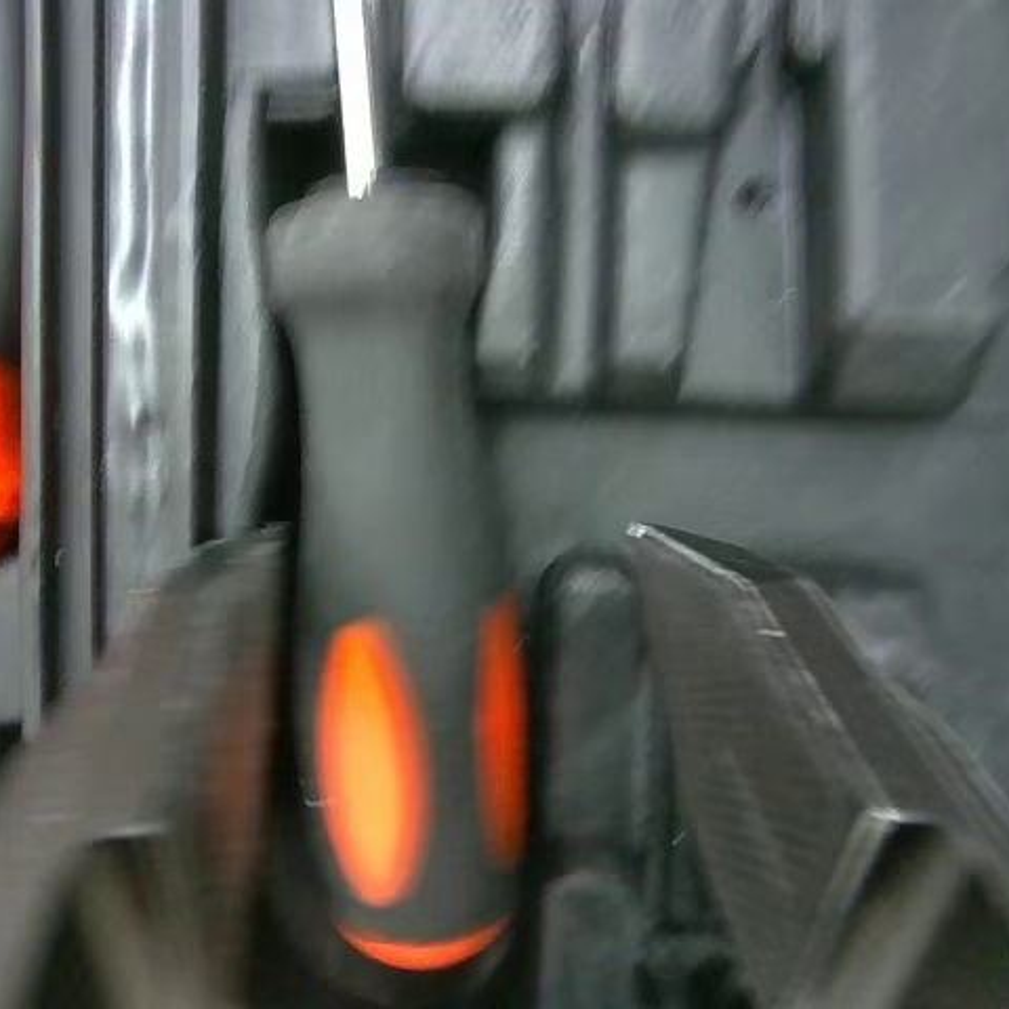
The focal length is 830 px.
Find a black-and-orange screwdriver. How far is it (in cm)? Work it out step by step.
Position in the image: (387, 694)
Edges: (304, 490), (487, 479)
Size in the image = sqrt((487 - 304)**2 + (490 - 479)**2) = 183 px
True size ~ 1.9 cm
Depth = focal length * true size / size in the image = 830 * 1.9 / 183 = 8.6 cm
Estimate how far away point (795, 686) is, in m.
0.062
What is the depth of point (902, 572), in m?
0.086
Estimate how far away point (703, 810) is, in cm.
7.4
